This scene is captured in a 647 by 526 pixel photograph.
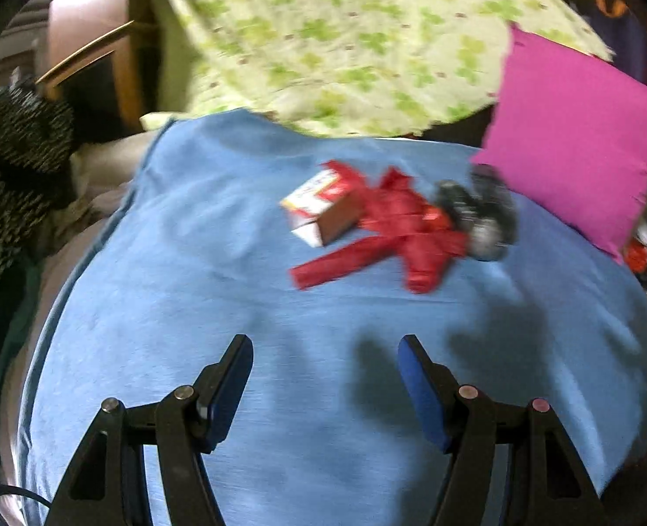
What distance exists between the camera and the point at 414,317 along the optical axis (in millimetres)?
213

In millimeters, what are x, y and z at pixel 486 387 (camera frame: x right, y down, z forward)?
(123, 93, 159)

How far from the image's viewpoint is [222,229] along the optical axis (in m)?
0.307

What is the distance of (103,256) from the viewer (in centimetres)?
27.7

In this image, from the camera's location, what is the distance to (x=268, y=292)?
9.44 inches

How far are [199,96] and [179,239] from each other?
0.707m

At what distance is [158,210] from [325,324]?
1.045ft

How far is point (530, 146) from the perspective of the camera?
1.147ft

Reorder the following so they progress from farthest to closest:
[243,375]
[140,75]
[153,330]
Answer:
[140,75], [153,330], [243,375]

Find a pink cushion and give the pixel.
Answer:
(574, 153)

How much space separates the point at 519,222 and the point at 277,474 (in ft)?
1.374

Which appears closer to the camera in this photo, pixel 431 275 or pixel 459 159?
pixel 431 275

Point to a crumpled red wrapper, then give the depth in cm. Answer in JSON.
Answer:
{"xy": [393, 227], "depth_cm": 23.5}

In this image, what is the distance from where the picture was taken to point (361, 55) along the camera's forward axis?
677 millimetres

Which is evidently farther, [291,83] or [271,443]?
[291,83]

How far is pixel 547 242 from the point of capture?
0.300m

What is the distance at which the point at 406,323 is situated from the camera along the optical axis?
0.209 metres

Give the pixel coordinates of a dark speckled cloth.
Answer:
(13, 166)

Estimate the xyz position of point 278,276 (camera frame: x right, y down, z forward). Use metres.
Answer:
(-0.043, 0.013, 0.254)

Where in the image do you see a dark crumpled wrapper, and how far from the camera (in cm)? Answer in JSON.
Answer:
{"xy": [481, 214], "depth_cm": 24.7}

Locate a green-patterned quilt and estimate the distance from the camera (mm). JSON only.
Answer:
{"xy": [346, 44], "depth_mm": 659}

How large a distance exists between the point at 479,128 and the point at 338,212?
0.687 m

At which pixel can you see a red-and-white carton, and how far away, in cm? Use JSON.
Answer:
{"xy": [319, 206], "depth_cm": 25.7}
